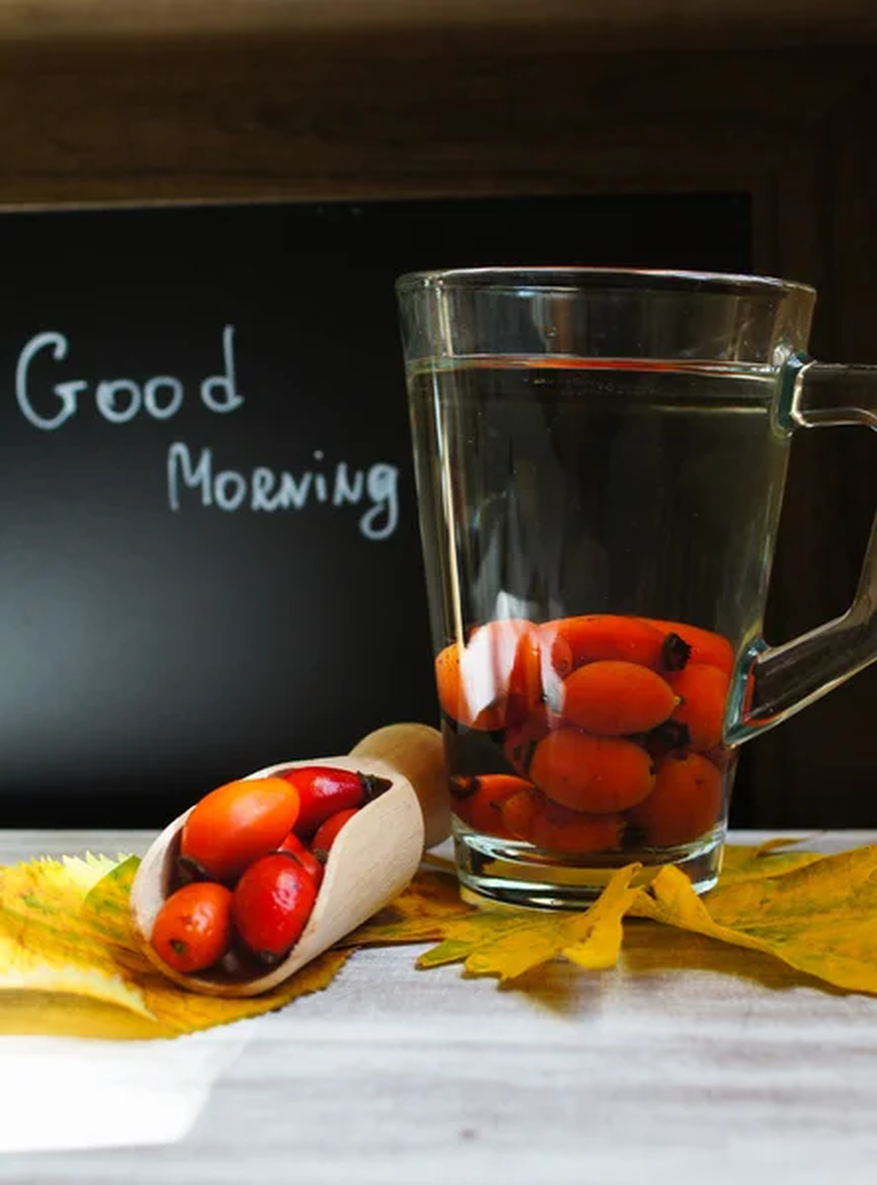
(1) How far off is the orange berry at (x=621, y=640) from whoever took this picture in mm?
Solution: Roughly 379 mm.
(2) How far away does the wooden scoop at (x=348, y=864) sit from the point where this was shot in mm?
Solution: Roughly 361 mm.
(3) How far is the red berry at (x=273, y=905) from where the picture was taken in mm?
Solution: Roughly 346 mm.
